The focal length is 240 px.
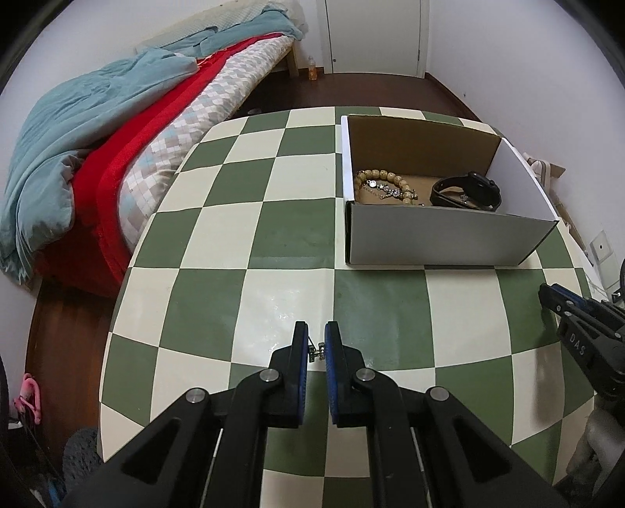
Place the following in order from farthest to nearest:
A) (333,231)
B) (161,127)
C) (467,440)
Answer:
1. (161,127)
2. (333,231)
3. (467,440)

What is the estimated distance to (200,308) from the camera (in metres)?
0.189

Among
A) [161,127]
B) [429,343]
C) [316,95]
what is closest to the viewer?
[429,343]

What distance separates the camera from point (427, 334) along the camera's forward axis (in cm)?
16.0

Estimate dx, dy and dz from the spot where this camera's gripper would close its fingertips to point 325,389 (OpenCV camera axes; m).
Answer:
(0.008, 0.051, 0.019)

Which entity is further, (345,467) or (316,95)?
(316,95)

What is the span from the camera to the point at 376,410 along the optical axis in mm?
55

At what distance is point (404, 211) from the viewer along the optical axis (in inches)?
5.36

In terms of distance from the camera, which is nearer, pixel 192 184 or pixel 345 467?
pixel 345 467

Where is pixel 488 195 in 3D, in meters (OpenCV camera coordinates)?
(0.181, -0.072, 0.194)

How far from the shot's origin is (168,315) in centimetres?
18.8

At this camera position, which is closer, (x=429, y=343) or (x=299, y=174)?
(x=429, y=343)

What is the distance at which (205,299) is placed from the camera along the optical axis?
0.633 feet

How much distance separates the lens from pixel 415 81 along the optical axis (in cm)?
155.5

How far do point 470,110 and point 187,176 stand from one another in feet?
5.579

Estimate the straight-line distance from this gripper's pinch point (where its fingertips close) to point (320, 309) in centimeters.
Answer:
5.0

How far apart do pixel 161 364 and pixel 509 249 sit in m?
0.318

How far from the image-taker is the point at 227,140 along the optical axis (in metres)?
0.325

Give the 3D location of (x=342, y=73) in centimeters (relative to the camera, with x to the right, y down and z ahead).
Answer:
(26.1, -178.1, 168.2)

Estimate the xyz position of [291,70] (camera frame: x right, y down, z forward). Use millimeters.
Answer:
(-211, -1753, 1626)

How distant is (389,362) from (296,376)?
0.347 ft

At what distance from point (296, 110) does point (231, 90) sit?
0.350 metres

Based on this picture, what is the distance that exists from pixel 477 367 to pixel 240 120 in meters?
0.481

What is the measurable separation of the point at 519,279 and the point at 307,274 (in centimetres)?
20.7

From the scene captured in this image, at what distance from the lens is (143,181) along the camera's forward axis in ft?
0.961

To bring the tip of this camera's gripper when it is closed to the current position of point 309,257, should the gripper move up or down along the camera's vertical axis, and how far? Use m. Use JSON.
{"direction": "up", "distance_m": 0.041}

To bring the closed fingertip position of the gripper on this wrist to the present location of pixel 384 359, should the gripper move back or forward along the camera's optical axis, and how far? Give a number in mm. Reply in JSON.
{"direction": "forward", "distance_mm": 25}
